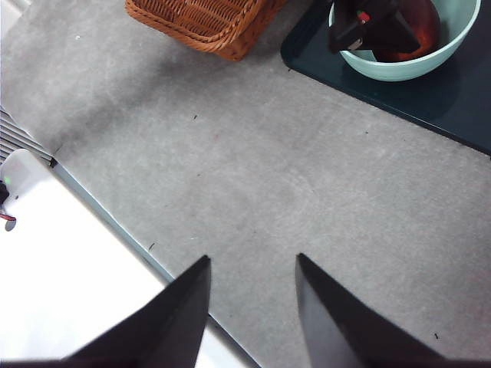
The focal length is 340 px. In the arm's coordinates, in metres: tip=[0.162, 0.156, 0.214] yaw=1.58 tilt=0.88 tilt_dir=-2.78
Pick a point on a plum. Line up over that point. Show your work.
Plum: pixel (417, 27)
Spot straight below the gripper: (341, 312)
Offset right in the image ≈ 0.095 m
Offset up in the image ≈ 0.219 m
Image right, in the arm's axes = (cos(yaw), sin(yaw)) = (cos(1.58), sin(1.58)) = (-0.009, 1.000)
Image up, in the arm's axes = (-sin(yaw), cos(yaw)) = (-1.000, -0.009)
Move = offset right × image right + offset up × image up = 0.095 × (-0.009, 1.000) + 0.219 × (-1.000, -0.009) = (-0.220, 0.093) m
New position = tip + move = (0.162, 0.156) + (-0.220, 0.093) = (-0.058, 0.249) m
Distance to move = √((-0.220)² + 0.093²) = 0.239 m
Lined up before the move (within 0.02 m)? 0.239 ≥ 0.02, so no
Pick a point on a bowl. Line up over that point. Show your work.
Bowl: pixel (406, 65)
Spot straight below the gripper: (341, 312)
Offset right in the image ≈ 0.081 m
Offset up in the image ≈ 0.182 m
Image right, in the arm's axes = (cos(yaw), sin(yaw)) = (cos(1.58), sin(1.58)) = (-0.009, 1.000)
Image up, in the arm's axes = (-sin(yaw), cos(yaw)) = (-1.000, -0.009)
Move = offset right × image right + offset up × image up = 0.081 × (-0.009, 1.000) + 0.182 × (-1.000, -0.009) = (-0.183, 0.079) m
New position = tip + move = (0.162, 0.156) + (-0.183, 0.079) = (-0.021, 0.235) m
Distance to move = √((-0.183)² + 0.079²) = 0.199 m
Lined up before the move (within 0.02 m)? 0.199 ≥ 0.02, so no
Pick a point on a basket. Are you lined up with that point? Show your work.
Basket: pixel (206, 19)
Spot straight below the gripper: (341, 312)
Offset right in the image ≈ -0.131 m
Offset up in the image ≈ 0.359 m
Image right, in the arm's axes = (cos(yaw), sin(yaw)) = (cos(1.58), sin(1.58)) = (-0.009, 1.000)
Image up, in the arm's axes = (-sin(yaw), cos(yaw)) = (-1.000, -0.009)
Move = offset right × image right + offset up × image up = -0.131 × (-0.009, 1.000) + 0.359 × (-1.000, -0.009) = (-0.358, -0.134) m
New position = tip + move = (0.162, 0.156) + (-0.358, -0.134) = (-0.196, 0.022) m
Distance to move = √((-0.358)² + (-0.134)²) = 0.382 m
Lined up (within 0.02 m)? 0.382 ≥ 0.02, so no
